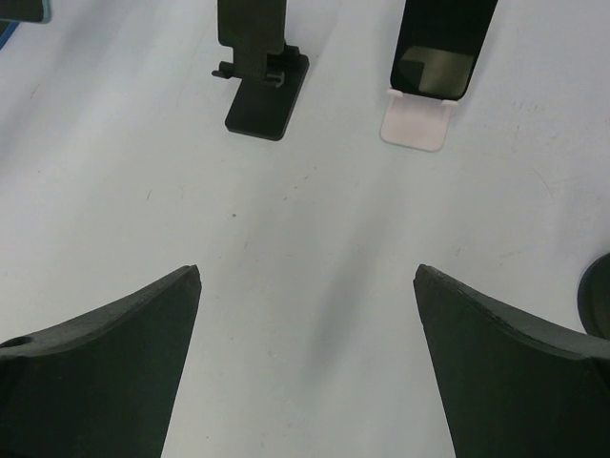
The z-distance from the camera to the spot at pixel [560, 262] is 0.340m.
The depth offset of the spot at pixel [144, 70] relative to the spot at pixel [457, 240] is 0.111m.
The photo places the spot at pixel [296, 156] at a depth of 0.406m.
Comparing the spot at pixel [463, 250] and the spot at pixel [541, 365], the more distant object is the spot at pixel [463, 250].
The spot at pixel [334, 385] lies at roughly 0.334m from the camera.
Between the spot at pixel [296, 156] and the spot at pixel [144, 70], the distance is 0.239m.
